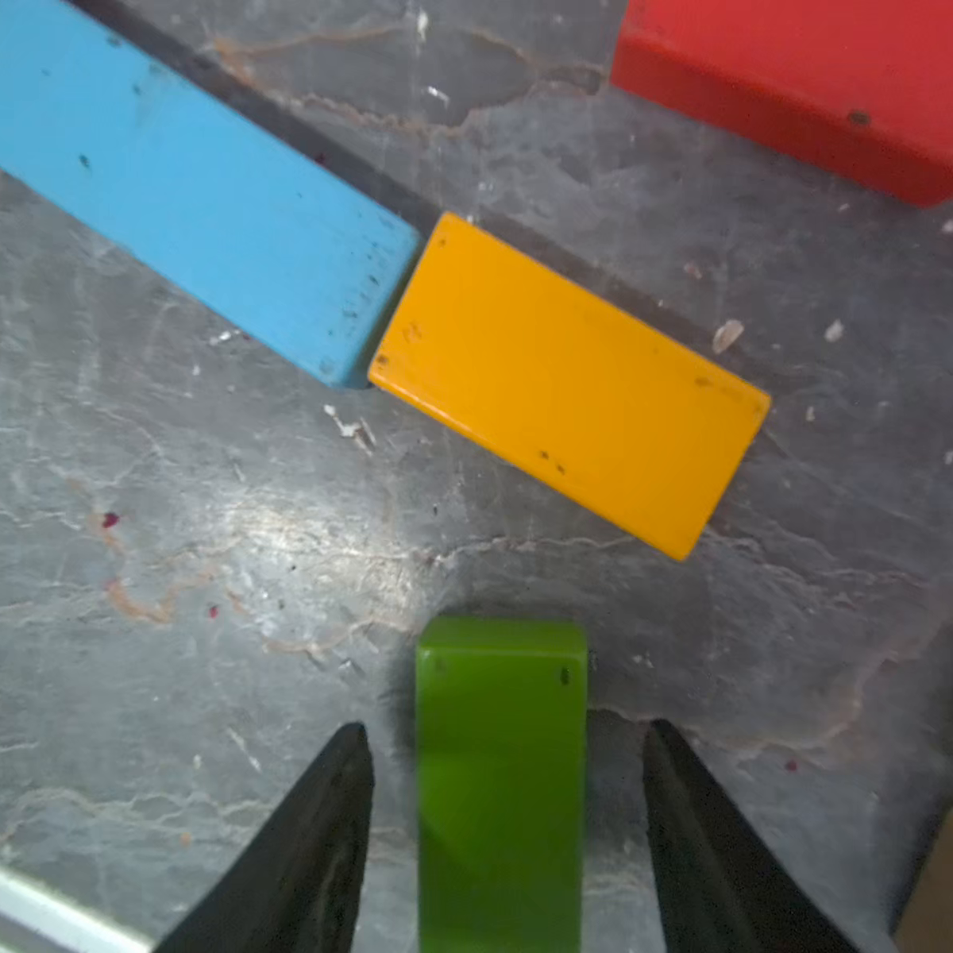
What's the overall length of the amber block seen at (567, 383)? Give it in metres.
I'd guess 0.06 metres.
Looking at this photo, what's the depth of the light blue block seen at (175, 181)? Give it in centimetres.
The camera is 9 centimetres from the light blue block seen at (175, 181).
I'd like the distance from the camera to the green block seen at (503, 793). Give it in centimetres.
About 9 centimetres.
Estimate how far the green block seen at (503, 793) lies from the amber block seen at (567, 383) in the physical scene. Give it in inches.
Just about 3 inches.
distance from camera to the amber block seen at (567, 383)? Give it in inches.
Close to 3 inches.
